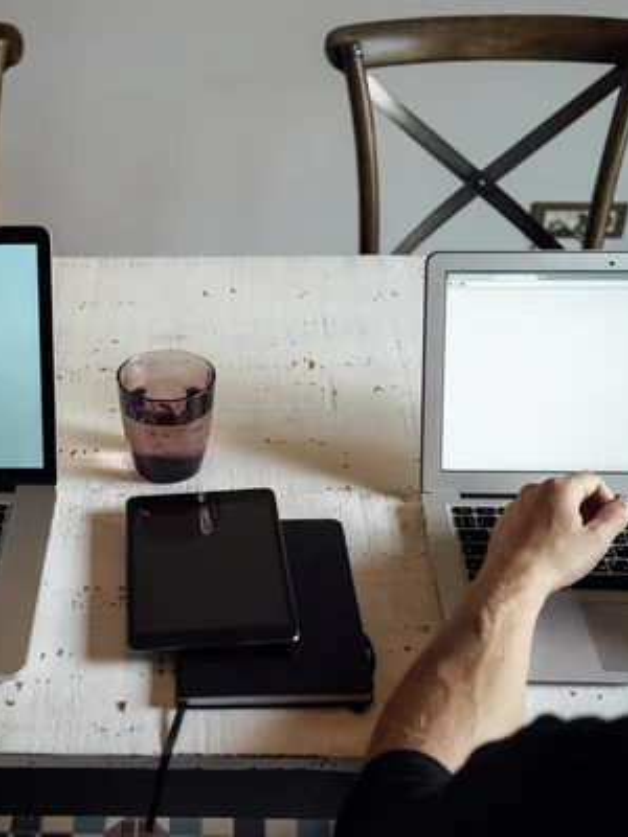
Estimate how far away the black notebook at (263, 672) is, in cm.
100.6
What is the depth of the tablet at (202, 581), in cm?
108.5
